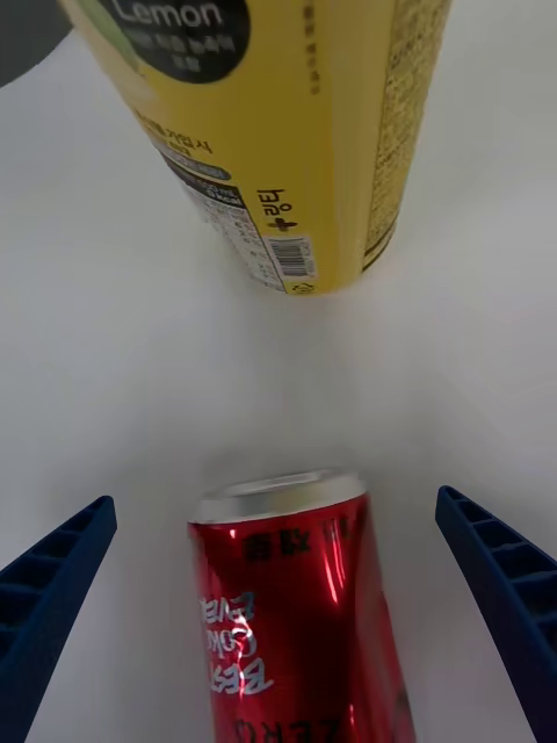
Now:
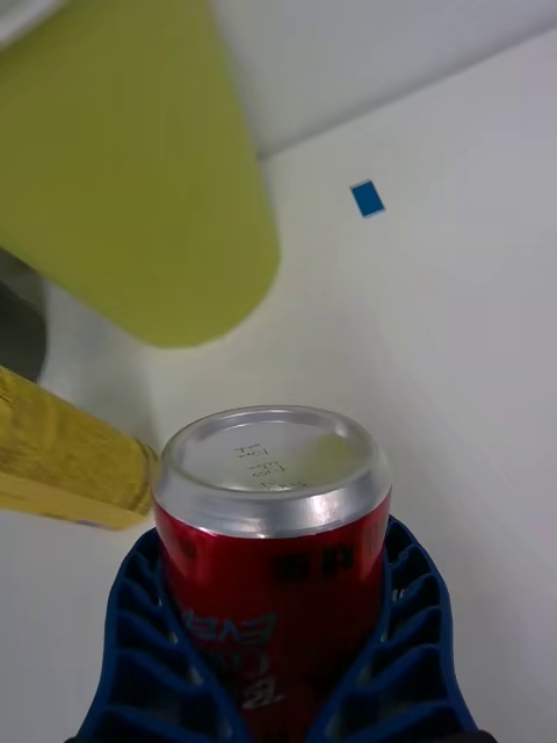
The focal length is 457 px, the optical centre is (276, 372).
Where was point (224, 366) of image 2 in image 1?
out of view
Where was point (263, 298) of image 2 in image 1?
out of view
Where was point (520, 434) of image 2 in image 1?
out of view
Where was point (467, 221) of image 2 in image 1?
out of view
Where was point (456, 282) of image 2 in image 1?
out of view
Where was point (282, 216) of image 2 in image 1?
out of view
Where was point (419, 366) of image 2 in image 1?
out of view
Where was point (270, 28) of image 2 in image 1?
out of view
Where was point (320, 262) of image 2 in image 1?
out of view
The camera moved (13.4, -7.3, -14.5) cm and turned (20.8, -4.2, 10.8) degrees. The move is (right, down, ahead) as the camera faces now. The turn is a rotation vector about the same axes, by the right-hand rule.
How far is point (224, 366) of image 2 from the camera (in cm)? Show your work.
Same point in image 1: out of view, so can't triangulate
Estimated depth ≈ 33.7 cm
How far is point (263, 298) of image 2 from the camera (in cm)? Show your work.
Same point in image 1: out of view, so can't triangulate
Estimated depth ≈ 35.4 cm
